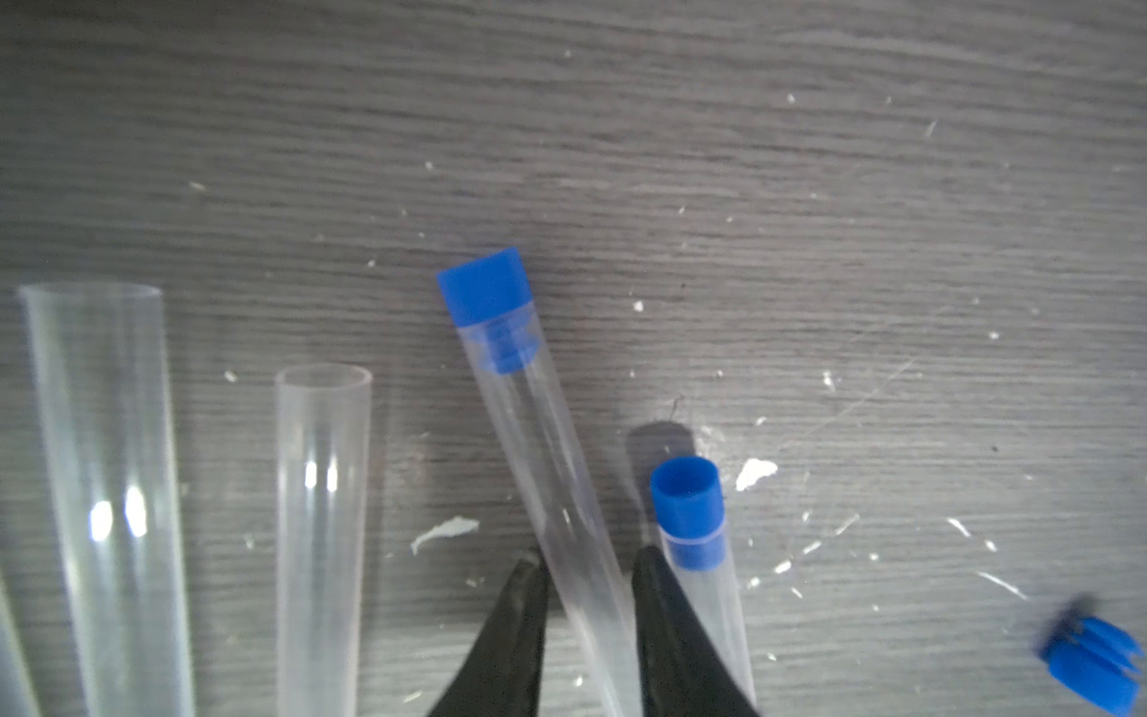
Q: gripper aperture needed for the stubby bright blue plastic stopper located at <687, 479>? (in cm) Format: JSON
A: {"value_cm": 1.4}
Q: Depth to the stubby bright blue plastic stopper located at <687, 479>, please. (in cm) Format: JSON
A: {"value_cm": 9.0}
